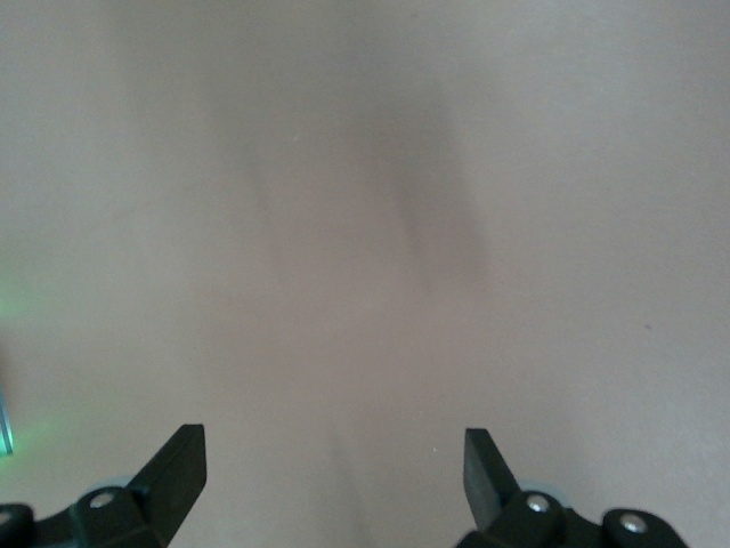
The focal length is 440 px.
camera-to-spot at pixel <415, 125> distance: 261 mm
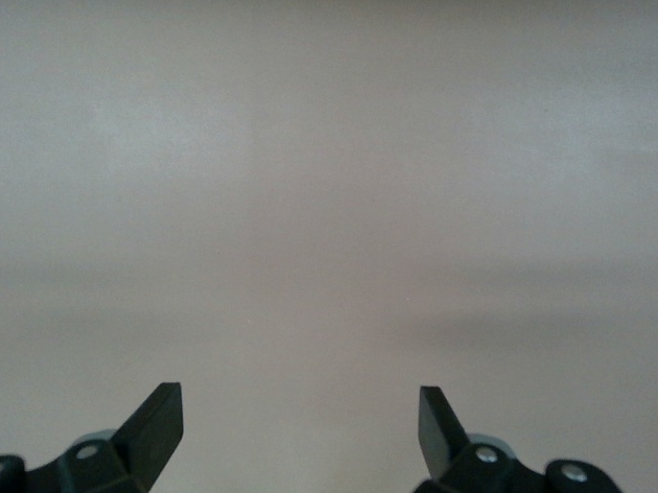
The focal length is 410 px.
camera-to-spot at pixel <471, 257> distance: 539 mm
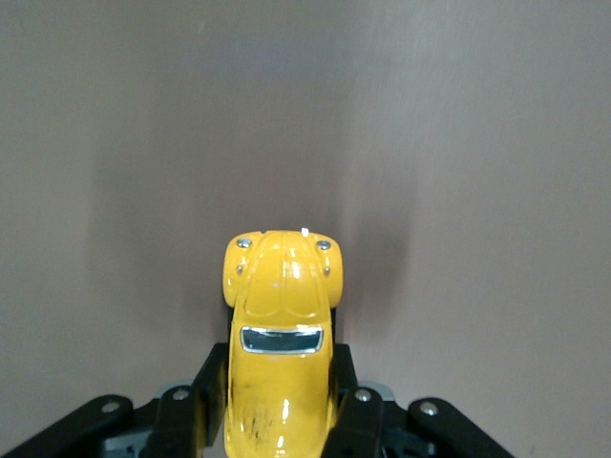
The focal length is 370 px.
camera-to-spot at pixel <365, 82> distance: 150 mm
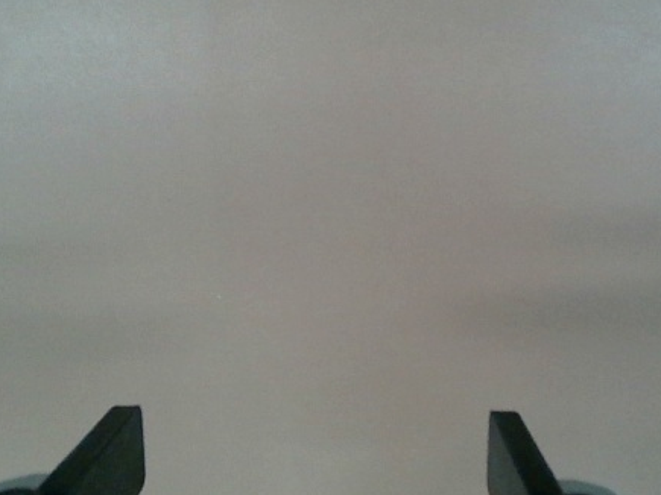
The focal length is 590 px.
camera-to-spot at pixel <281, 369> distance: 592 mm
